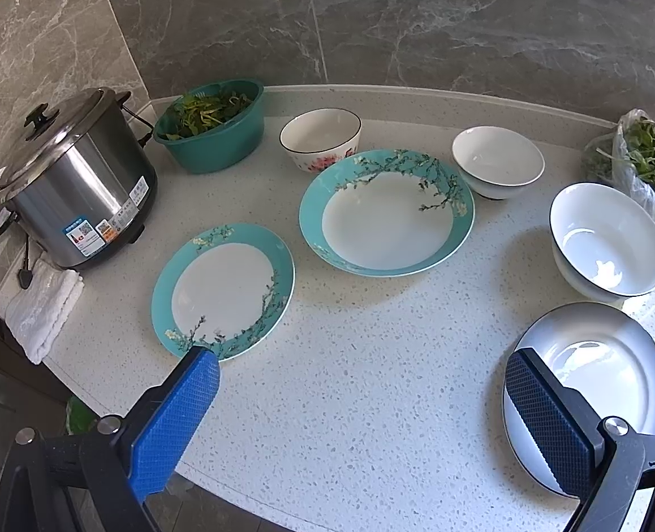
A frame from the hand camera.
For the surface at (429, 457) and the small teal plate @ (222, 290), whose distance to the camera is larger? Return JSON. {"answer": "small teal plate @ (222, 290)"}
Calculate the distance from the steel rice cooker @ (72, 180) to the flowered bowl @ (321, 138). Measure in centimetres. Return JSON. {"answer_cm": 35.0}
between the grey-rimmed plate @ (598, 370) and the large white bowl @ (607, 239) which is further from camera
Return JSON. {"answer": "large white bowl"}
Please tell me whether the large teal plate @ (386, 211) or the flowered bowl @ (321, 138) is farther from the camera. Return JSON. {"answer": "flowered bowl"}
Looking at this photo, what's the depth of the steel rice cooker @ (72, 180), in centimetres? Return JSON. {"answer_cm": 34.2}
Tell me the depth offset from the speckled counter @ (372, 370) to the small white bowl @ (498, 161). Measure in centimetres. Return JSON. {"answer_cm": 9.1}
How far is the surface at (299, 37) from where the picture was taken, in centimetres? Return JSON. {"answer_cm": 46.0}
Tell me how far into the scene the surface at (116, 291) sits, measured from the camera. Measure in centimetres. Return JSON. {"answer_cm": 42.5}
